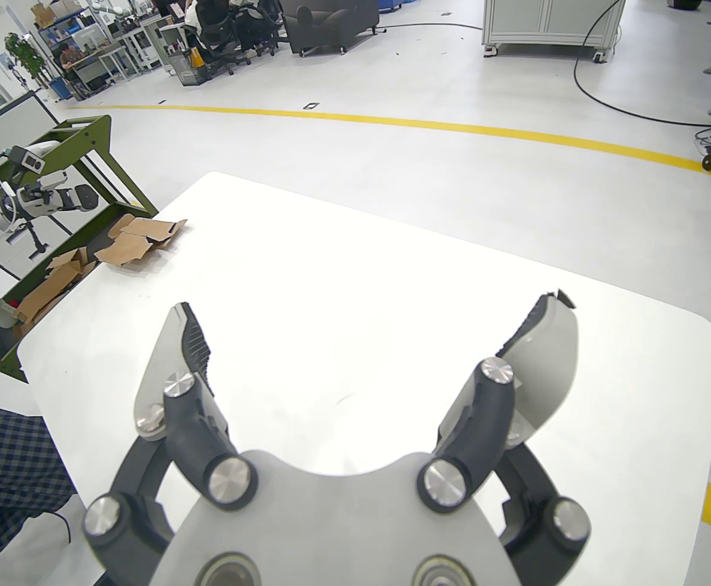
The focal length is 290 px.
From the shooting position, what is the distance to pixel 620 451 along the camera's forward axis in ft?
0.86

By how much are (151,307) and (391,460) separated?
48.0 cm

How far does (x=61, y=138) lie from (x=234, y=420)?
1048mm

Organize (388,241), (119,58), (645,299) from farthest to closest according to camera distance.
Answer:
(119,58) → (388,241) → (645,299)

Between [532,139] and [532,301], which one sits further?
[532,139]

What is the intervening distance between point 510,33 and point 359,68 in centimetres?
134.4

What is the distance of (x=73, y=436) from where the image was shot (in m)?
0.39

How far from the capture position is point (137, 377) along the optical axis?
1.405ft

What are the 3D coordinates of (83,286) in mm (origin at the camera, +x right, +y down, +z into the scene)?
(-590, -13, 578)

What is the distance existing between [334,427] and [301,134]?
6.622 ft

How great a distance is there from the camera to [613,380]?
29.9 cm

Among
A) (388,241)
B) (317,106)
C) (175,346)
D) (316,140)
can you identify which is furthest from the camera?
(317,106)

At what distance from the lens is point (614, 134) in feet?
4.31

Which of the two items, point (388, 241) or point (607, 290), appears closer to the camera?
point (607, 290)

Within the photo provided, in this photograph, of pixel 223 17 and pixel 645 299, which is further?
pixel 223 17

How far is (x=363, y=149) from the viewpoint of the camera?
1652 mm

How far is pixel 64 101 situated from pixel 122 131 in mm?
2684

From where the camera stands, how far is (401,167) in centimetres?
148.7

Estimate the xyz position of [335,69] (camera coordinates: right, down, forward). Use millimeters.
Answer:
(-188, -2028, 2426)

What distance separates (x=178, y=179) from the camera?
1.84m

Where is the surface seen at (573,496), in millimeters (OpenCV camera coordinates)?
(202, 189, 253)

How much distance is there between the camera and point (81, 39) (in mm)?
3171

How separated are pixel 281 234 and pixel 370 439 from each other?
0.39m
